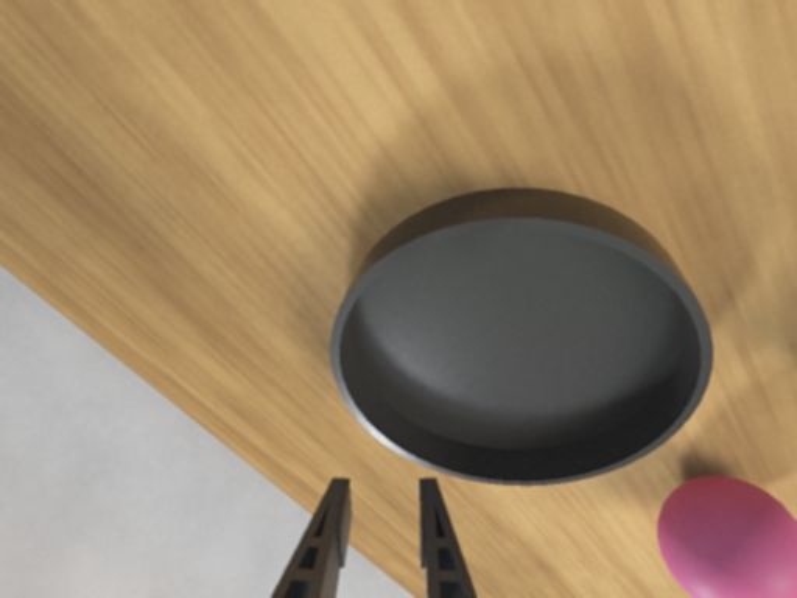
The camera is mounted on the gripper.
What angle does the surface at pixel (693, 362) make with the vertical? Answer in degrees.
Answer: 2
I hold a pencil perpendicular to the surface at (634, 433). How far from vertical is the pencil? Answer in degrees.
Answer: 89
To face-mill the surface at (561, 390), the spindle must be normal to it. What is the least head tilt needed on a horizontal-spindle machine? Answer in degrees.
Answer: 90
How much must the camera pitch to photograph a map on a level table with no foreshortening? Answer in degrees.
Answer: 39
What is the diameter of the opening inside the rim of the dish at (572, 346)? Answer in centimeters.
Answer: 13
